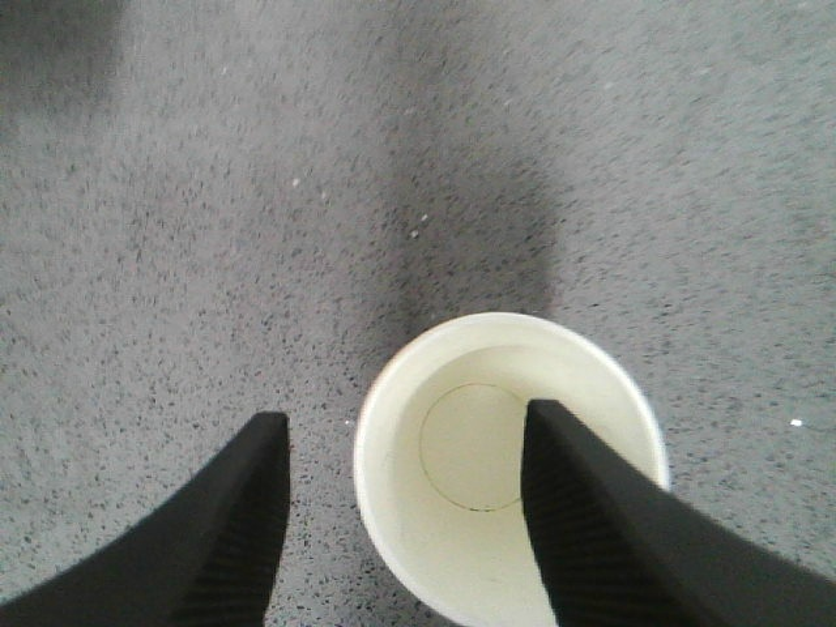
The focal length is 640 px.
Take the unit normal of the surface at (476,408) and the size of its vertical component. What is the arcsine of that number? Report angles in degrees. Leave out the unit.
81

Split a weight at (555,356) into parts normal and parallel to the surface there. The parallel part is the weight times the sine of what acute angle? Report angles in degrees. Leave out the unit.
59

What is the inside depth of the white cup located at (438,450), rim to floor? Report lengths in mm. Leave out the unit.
120

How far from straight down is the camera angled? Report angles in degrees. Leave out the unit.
12

